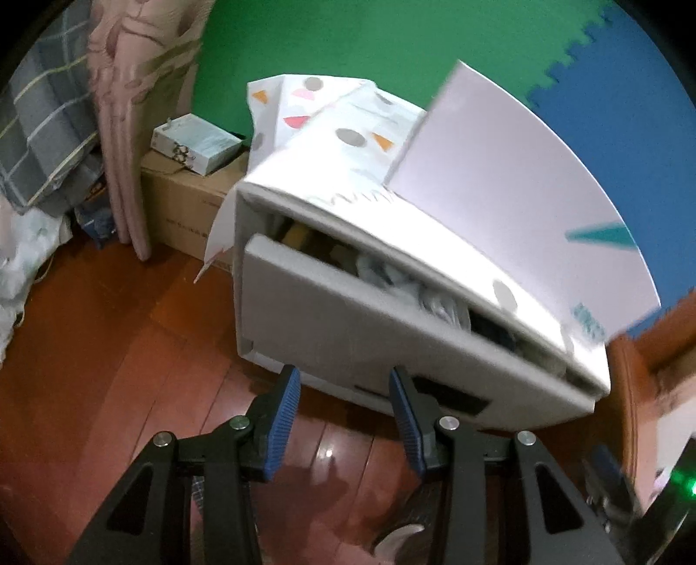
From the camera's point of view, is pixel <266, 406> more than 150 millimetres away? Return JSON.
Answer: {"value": false}
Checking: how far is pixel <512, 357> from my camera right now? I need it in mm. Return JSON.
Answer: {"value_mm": 191}
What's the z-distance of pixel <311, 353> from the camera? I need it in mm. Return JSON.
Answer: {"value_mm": 256}
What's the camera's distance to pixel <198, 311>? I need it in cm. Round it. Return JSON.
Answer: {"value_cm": 52}
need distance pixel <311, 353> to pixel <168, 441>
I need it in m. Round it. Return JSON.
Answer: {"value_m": 0.20}
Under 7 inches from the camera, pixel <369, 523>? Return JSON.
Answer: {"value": false}
